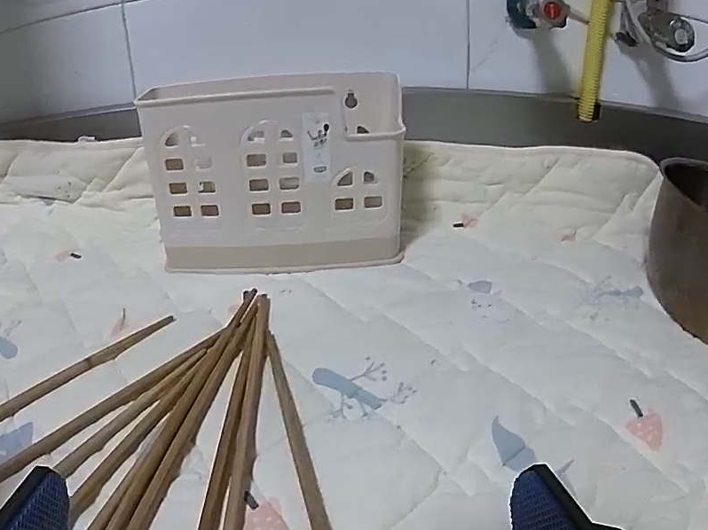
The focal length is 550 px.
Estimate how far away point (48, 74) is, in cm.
50.5
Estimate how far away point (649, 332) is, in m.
0.326
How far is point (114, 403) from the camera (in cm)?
31.0
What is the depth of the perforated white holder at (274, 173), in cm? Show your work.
True span ≈ 18.7 cm
Edges: (152, 183), (401, 164)
Span in the image = √((401 − 152)² + (183 − 164)²) = 250 px
Depth = focal length × true span / span in the image = 550 × 18.7 / 250 = 41.1 cm
